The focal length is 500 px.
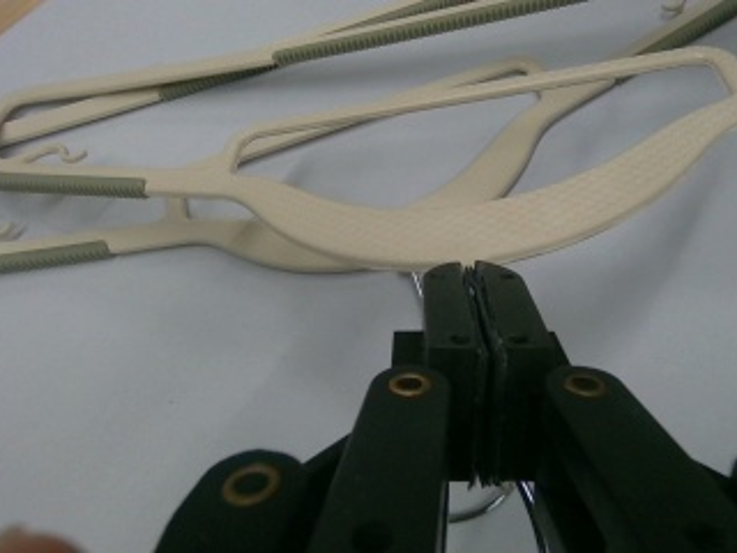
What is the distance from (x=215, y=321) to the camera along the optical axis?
0.173 meters

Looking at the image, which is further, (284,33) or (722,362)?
(284,33)

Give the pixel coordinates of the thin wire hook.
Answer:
[420,282]

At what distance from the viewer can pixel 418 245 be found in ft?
0.342

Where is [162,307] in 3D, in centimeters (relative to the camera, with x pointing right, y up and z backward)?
(-7.1, -1.1, -18.0)

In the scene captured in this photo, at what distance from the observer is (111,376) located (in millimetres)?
172

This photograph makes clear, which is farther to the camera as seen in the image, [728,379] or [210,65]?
[210,65]

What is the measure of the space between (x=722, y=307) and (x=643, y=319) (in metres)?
0.024

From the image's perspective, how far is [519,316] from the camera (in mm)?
83

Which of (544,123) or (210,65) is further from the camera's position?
(210,65)

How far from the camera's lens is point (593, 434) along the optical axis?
0.060 m

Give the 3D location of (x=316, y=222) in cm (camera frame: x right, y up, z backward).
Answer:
(-1.1, 1.2, -11.4)

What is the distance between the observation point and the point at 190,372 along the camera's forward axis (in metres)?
0.167

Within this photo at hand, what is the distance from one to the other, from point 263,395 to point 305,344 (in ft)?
0.065

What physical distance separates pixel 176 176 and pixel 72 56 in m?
0.147

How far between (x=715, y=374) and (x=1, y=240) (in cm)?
25.5

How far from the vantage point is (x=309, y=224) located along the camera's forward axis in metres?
0.114

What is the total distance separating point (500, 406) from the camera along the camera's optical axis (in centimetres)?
7.7
